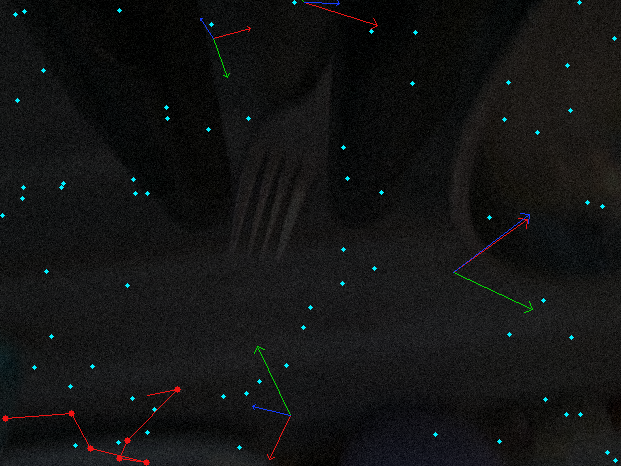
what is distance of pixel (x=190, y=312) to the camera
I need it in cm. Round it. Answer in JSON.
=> {"answer_cm": 21}
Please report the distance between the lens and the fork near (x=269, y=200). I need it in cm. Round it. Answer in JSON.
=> {"answer_cm": 16}
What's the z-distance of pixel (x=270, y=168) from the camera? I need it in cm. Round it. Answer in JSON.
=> {"answer_cm": 15}
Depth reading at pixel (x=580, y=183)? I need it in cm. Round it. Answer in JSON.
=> {"answer_cm": 16}
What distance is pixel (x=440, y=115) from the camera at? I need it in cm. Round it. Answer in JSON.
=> {"answer_cm": 7}
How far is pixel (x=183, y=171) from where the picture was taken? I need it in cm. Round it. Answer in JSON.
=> {"answer_cm": 7}
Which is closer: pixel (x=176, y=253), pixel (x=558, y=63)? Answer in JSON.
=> {"answer": "pixel (x=558, y=63)"}
